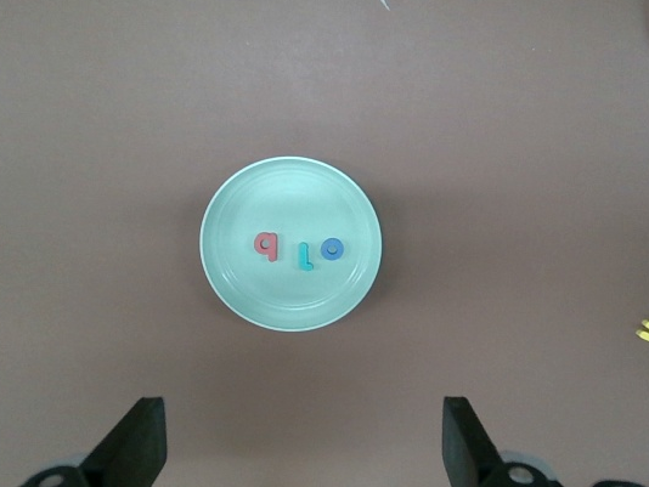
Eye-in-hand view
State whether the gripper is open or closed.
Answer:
The gripper is open.
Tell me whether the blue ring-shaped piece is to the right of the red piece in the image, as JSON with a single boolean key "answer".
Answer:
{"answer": true}
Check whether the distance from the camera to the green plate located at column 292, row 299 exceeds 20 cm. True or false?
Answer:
true
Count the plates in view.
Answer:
There is one plate.
